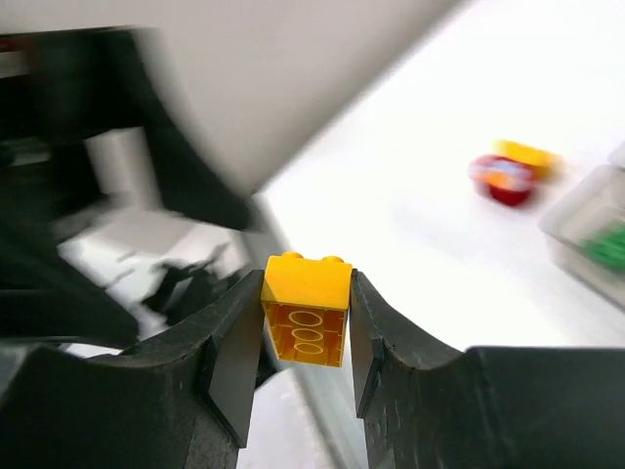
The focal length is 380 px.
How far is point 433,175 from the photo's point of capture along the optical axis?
0.495m

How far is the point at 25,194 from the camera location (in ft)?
0.581

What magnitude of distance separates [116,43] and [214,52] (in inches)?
18.46

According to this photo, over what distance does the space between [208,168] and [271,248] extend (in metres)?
0.403

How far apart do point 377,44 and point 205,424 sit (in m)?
0.759

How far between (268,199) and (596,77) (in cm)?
49.1

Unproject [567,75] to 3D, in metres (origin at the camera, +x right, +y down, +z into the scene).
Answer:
(0.298, -0.188, 0.457)

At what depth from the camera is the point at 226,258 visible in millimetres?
648

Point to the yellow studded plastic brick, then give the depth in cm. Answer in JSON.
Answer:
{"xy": [306, 308], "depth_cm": 13.8}

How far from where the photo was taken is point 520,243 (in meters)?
0.385

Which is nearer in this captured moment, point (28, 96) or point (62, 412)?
point (62, 412)

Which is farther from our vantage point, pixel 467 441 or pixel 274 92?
pixel 274 92

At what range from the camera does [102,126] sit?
205 mm

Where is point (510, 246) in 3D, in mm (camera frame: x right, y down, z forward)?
(193, 15, 389)

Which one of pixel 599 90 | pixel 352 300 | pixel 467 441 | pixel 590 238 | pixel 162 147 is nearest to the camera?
pixel 467 441

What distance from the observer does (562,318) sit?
33.1 centimetres

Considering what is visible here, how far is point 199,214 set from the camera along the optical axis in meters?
0.222

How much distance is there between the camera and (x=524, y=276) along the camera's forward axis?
1.202ft
